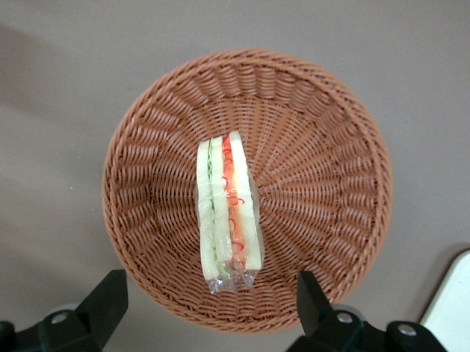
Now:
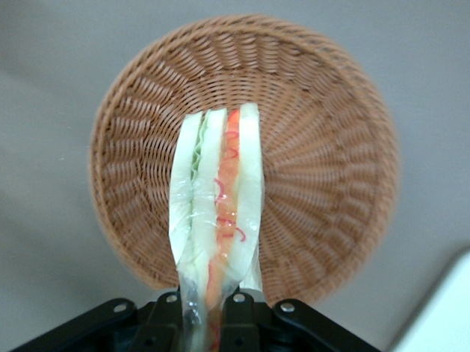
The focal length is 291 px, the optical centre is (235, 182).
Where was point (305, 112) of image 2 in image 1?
[301, 132]
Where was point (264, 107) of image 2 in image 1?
[265, 129]
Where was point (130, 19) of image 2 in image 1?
[136, 56]
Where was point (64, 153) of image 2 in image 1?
[74, 182]
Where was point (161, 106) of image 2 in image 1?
[168, 133]
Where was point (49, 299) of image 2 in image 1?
hidden
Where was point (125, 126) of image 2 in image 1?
[136, 153]
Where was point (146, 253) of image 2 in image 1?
[158, 275]
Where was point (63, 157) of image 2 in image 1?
[72, 187]
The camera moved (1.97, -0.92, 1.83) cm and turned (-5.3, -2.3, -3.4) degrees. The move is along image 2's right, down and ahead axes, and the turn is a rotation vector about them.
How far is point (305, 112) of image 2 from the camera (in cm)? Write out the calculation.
In image 1: (301, 132)
Lens distortion: small
With the camera's turn undone = (301, 132) rotated by (5.3, 2.3, 3.4) degrees = (319, 108)
Disparity in x = 319 - 305 = 14 px
Pixels from centre = 319 - 235 = 84 px
Depth = (focal length · move right - pixels from centre · move ahead) / disparity = (291 · 1.97 - 84 · 1.83) / 14 = (573.27 - 153.72) / 14 = 419.55 / 14 = 30.0 cm
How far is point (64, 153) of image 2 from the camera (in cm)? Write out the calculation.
In image 1: (74, 182)
Lens distortion: small
With the camera's turn undone = (74, 182) rotated by (5.3, 2.3, 3.4) degrees = (89, 146)
Disparity in x = 89 - 64 = 25 px
Pixels from centre = 89 - 235 = -146 px
Depth = (focal length · move right - pixels from centre · move ahead) / disparity = (291 · 1.97 - (-146) · 1.83) / 25 = (573.27 - (-267.18)) / 25 = 840.45 / 25 = 33.6 cm
